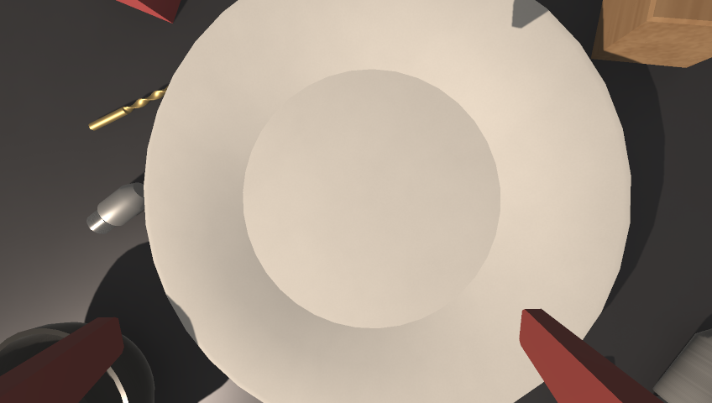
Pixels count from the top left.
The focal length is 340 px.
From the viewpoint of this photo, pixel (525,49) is 16cm away.
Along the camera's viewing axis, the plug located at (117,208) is 19cm out.
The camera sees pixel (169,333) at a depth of 21cm.
